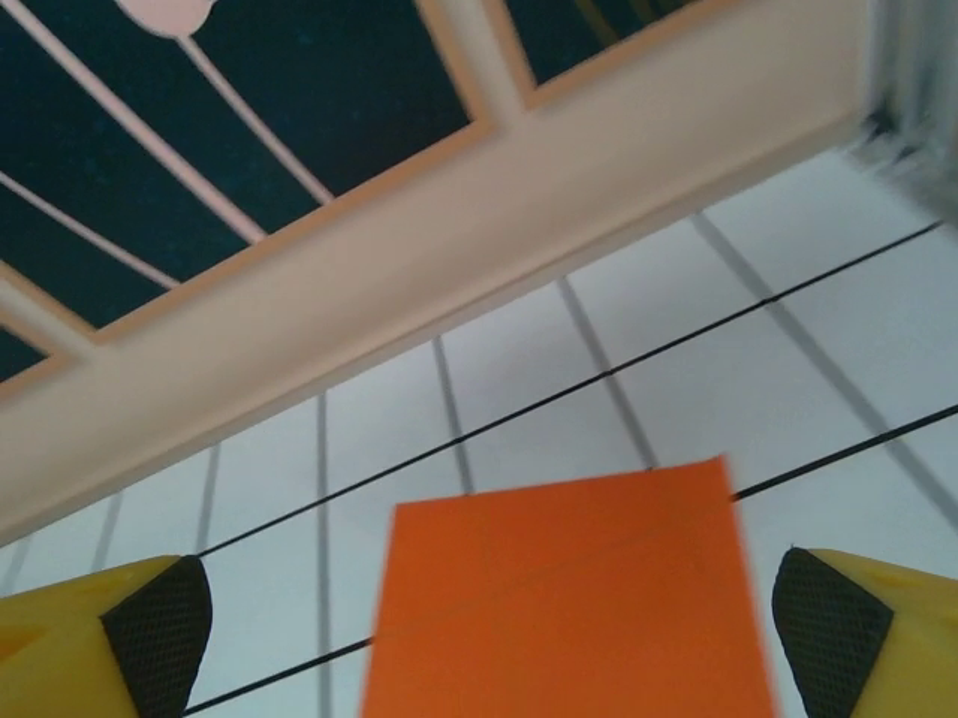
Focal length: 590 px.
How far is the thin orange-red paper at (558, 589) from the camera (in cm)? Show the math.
Physical size ≈ 18.5 cm
Endpoints: (383, 589), (747, 589)
Size in the image = 747 − 383 = 364 px
Depth = focal length × physical size / size in the image = 590 × 18.5 / 364 = 30.0 cm
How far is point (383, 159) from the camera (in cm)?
37.8
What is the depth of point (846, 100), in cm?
40.2
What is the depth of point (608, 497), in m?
0.31
